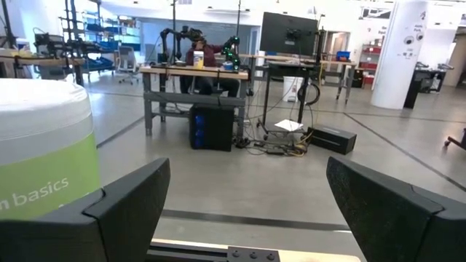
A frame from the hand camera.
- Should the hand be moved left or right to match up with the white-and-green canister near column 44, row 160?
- I'd say left.
